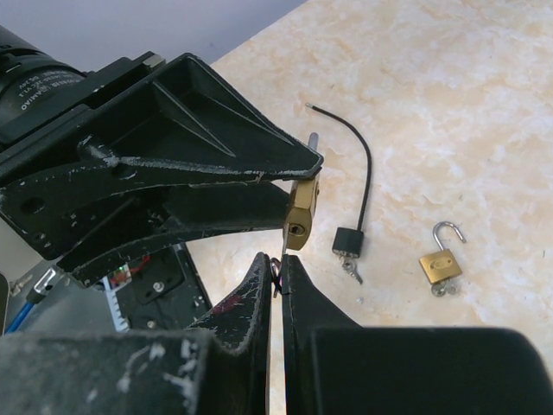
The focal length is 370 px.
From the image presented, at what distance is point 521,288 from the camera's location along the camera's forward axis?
386mm

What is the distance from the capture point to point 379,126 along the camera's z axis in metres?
0.53

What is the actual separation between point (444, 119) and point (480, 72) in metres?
0.09

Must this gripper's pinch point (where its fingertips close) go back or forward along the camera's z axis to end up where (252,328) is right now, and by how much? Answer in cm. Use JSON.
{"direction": "back", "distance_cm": 7.3}

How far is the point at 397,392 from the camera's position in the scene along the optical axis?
30mm

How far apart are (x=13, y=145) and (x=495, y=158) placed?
48.7cm

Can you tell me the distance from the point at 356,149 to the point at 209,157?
39.5cm

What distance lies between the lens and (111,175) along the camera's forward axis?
143 millimetres

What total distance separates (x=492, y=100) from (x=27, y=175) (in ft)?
1.76

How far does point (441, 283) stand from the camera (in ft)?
1.35

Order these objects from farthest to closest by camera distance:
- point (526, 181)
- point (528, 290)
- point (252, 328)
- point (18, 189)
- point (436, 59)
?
1. point (436, 59)
2. point (526, 181)
3. point (528, 290)
4. point (18, 189)
5. point (252, 328)

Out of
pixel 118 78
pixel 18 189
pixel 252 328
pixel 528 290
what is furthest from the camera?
pixel 528 290

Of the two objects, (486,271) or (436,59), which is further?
(436,59)

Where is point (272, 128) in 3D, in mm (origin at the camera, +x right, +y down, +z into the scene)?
(-2, -35, 167)

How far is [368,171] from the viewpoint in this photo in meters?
0.50

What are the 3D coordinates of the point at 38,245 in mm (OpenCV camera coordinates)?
(-103, 17, 165)

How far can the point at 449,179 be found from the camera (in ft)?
1.51

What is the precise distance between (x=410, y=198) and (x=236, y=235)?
23.9cm

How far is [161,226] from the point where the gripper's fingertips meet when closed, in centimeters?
7.4

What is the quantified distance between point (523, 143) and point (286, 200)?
401mm

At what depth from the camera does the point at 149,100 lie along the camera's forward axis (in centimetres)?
16.4

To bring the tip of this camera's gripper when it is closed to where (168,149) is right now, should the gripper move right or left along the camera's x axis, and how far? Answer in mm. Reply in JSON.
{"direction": "left", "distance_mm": 48}

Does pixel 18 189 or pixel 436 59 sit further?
pixel 436 59

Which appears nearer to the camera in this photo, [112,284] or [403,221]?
[403,221]

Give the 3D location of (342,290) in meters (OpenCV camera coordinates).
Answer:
(0.080, 0.099, 0.446)

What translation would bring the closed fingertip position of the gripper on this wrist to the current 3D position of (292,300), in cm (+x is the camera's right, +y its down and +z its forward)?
(0.2, 0.2, -5.4)

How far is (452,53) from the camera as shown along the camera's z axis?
21.34 inches
